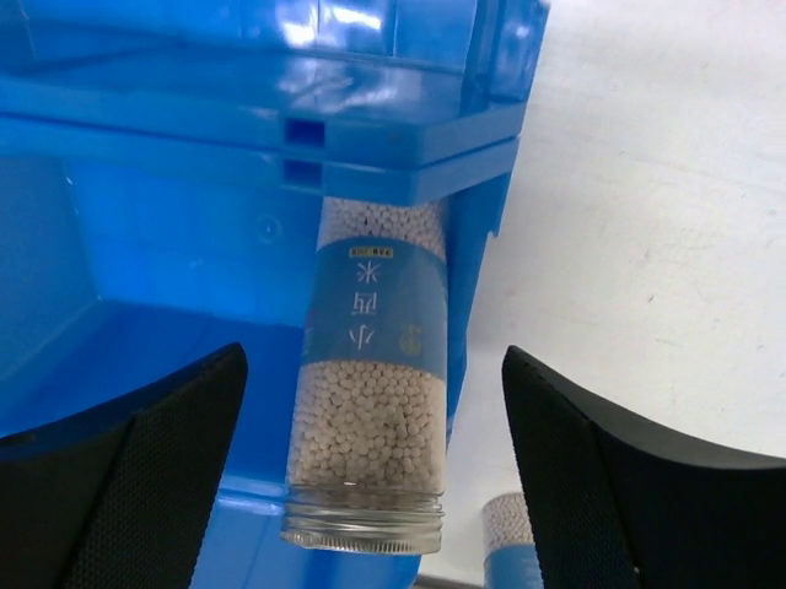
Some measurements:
> Am I, at my fingertips, closer than 20 centimeters to the blue three-compartment bin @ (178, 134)?
Yes.
